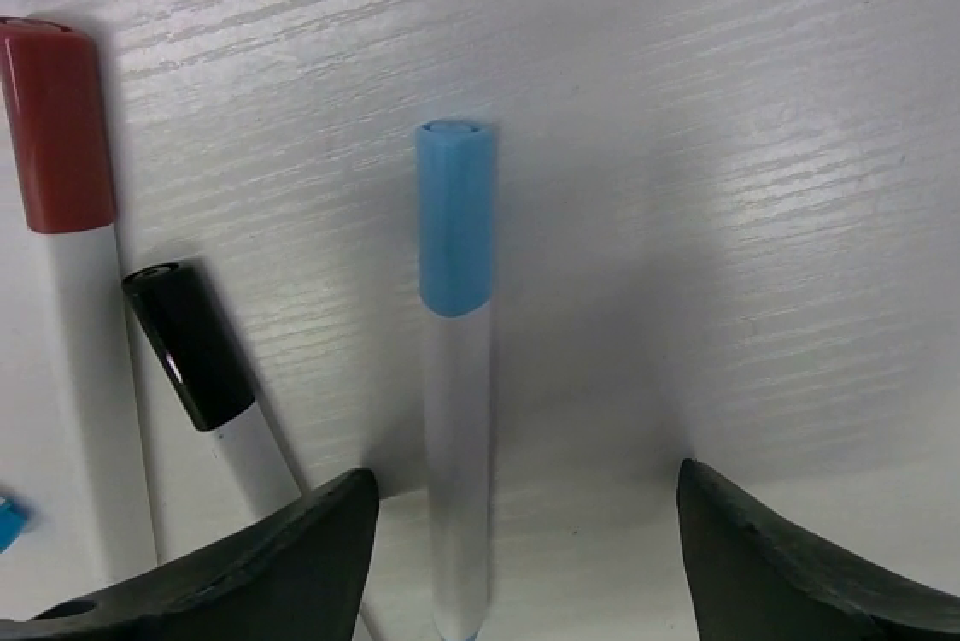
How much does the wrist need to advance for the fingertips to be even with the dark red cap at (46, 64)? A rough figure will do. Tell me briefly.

The dark red cap at (46, 64) is 1 inch ahead.

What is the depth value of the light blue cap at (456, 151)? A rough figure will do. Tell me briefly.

The depth is 4 inches.

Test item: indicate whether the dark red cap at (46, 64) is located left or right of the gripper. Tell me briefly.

Left!

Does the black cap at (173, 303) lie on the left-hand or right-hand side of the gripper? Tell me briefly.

Hmm, left.

